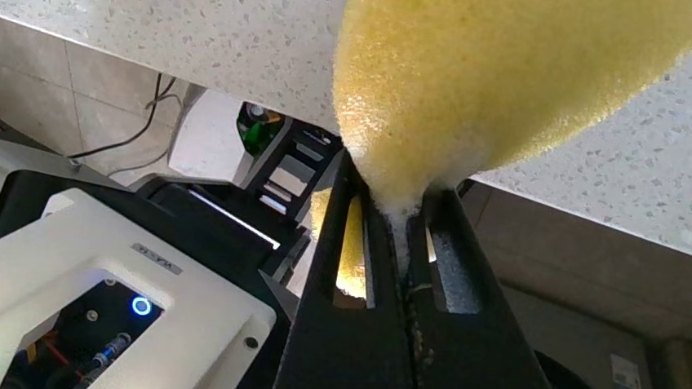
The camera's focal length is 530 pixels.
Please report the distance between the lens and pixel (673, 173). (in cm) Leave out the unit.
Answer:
22.5
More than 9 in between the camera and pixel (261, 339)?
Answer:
yes
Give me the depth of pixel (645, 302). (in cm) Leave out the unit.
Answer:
127.4
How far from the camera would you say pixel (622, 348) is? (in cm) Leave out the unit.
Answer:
130.7
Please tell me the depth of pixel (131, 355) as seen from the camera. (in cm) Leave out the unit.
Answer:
29.9
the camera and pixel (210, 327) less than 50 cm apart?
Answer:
yes
